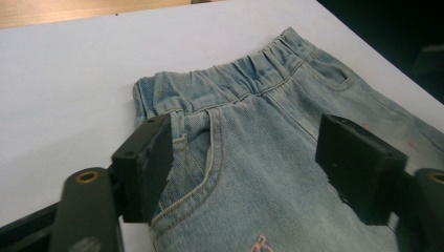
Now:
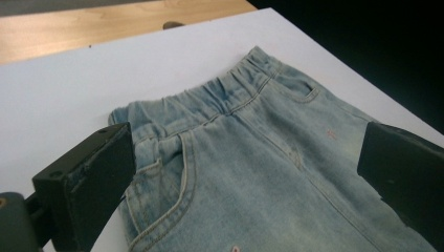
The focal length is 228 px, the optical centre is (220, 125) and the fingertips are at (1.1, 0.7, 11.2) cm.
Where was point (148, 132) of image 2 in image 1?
[175, 105]
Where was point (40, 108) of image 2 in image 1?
[64, 73]
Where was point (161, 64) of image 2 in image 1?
[189, 38]
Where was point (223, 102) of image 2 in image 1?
[254, 82]
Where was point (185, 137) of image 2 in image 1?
[214, 113]
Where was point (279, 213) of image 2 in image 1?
[309, 204]
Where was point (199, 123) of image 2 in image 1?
[228, 101]
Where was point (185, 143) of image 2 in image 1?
[213, 120]
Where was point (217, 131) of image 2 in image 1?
[246, 111]
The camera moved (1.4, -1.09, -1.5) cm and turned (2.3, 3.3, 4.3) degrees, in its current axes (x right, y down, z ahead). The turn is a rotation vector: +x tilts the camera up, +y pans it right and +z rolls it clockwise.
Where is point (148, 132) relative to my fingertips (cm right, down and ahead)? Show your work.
Match in image 1: (175, 105)
Lens distortion: small
Without the rotation = (175, 105) rotated by (-2.3, -3.3, -4.3) degrees = (160, 118)
Disparity in y = 118 - 132 = -14 px
Pixels from centre = 118 - 125 = -7 px
Depth = (focal length * move down - pixels from centre * move ahead) / disparity = (228 * (-1.09) - (-7) * (-1.5)) / (-14) = (-248.52 - 10.5) / (-14) = -259.02 / (-14) = 18.5 cm
Right of the camera = (x - centre x) * depth / focal length = (148 - 220) * 18.5 / 228 = -5.8 cm
Down from the camera = (y - centre y) * depth / focal length = (132 - 125) * 18.5 / 228 = 0.6 cm
From the fingertips = (right, down, depth) - fingertips = (-5.8, 0.6, 18.5) - (1.1, 0.7, 11.2) = (-6.9, -0.1, 7.3) cm
Between the fingers? no
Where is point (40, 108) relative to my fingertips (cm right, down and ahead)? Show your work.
Match in image 1: (64, 73)
Lens distortion: small
Without the rotation = (64, 73) rotated by (-2.3, -3.3, -4.3) degrees = (42, 93)
Disparity in y = 93 - 108 = -15 px
Pixels from centre = 93 - 125 = -32 px
Depth = (focal length * move down - pixels from centre * move ahead) / disparity = (228 * (-1.09) - (-32) * (-1.5)) / (-15) = (-248.52 - 48) / (-15) = -296.52 / (-15) = 19.8 cm
Right of the camera: about -15.9 cm
Down from the camera: about -1.5 cm
From the fingertips = (right, down, depth) - fingertips = (-15.9, -1.5, 19.8) - (1.1, 0.7, 11.2) = (-17.0, -2.2, 8.6) cm
Between the fingers? no
